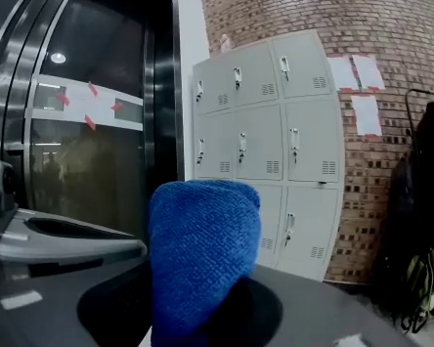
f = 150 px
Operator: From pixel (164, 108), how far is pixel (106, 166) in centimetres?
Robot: The real-world distance between pixel (164, 108) and pixel (106, 166) is approximately 56.9 centimetres.
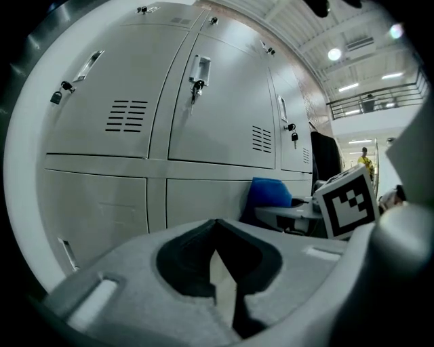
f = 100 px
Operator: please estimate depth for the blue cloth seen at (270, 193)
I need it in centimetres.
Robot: Along the camera's viewing axis, the blue cloth seen at (270, 193) is 17.4 centimetres out.
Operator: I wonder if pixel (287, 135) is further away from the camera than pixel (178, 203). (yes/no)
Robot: yes
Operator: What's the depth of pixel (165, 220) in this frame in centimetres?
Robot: Pixel (165, 220) is at a depth of 15.5 centimetres.
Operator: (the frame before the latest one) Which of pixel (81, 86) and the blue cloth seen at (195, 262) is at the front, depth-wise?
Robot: In the comparison between pixel (81, 86) and the blue cloth seen at (195, 262), the closer to the camera is the blue cloth seen at (195, 262).
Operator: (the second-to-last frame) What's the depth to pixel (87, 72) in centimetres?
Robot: Pixel (87, 72) appears at a camera distance of 56.5 centimetres.
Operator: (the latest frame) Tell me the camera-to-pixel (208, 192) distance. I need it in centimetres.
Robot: The z-distance from the camera to pixel (208, 192) is 18.6 centimetres.
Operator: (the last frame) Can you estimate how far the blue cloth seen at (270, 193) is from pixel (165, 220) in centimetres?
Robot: The Euclidean distance from pixel (165, 220) to the blue cloth seen at (270, 193) measures 19.5 centimetres.
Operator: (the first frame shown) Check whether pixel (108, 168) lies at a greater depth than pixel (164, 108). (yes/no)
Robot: no
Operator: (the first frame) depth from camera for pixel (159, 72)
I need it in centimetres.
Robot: Pixel (159, 72) is at a depth of 98.9 centimetres.
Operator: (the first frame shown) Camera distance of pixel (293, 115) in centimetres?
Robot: Along the camera's viewing axis, pixel (293, 115) is 76.6 centimetres out.
